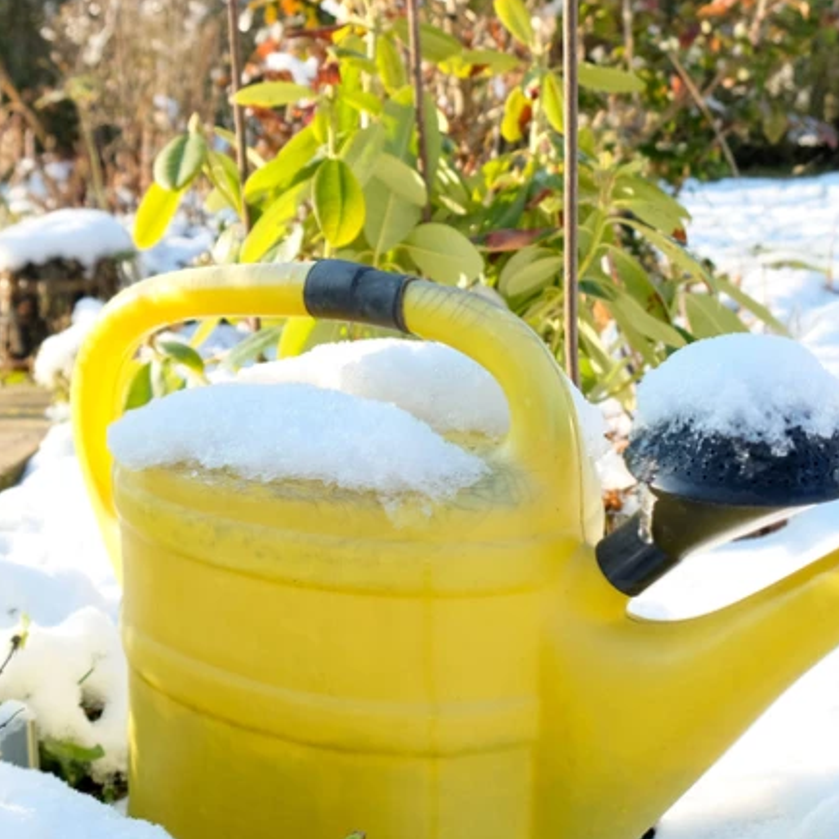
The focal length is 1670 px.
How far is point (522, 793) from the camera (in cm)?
86.1
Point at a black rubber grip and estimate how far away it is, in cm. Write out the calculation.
Location: (354, 294)
Edges: (302, 285), (401, 302)
Size in pixels = √((401 - 302)² + (302 - 285)²) = 100 px
True size ≈ 5.2 cm
Depth = focal length × true size / size in pixels = 1670 × 5.2 / 100 = 86.8 cm
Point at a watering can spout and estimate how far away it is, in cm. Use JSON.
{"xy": [756, 650], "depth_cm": 82.4}
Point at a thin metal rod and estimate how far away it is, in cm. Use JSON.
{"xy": [414, 45], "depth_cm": 130.8}
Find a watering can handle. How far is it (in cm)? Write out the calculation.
Location: (354, 304)
Edges: (91, 335), (563, 381)
Size in pixels = √((563 - 91)² + (381 - 335)²) = 474 px
True size ≈ 24.4 cm
Depth = focal length × true size / size in pixels = 1670 × 24.4 / 474 = 86.0 cm
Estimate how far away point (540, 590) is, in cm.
83.8
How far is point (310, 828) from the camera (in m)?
0.863
